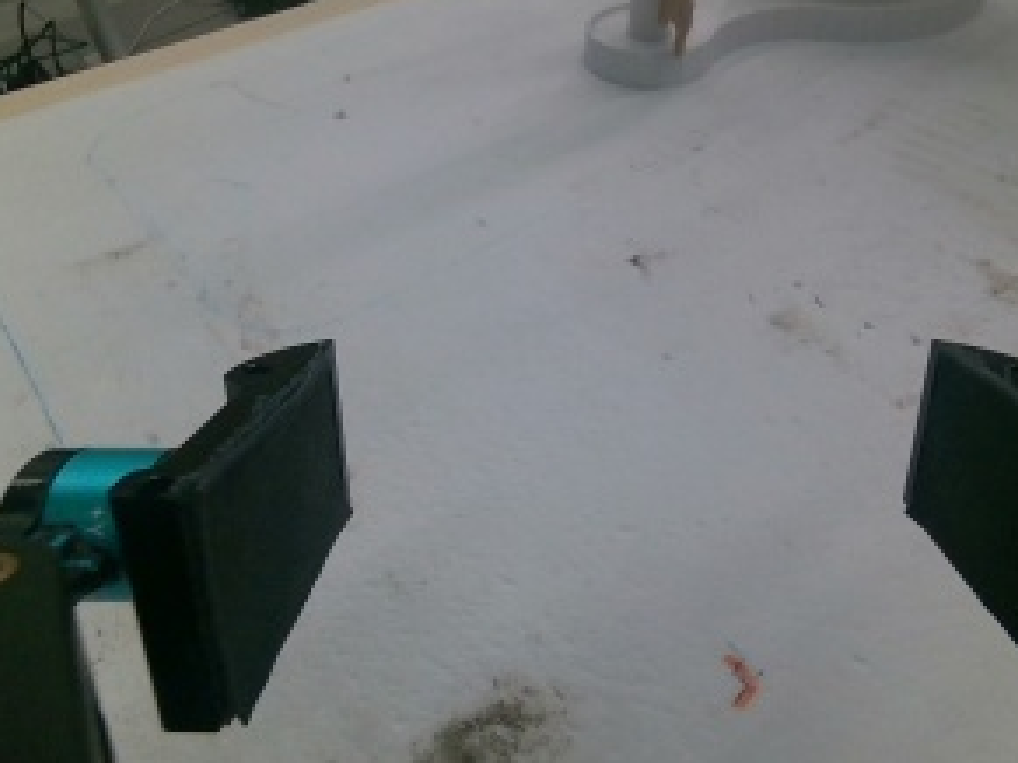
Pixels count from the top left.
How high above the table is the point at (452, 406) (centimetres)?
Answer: 0 cm
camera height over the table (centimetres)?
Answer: 16 cm
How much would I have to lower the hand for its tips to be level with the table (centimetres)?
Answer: 7 cm
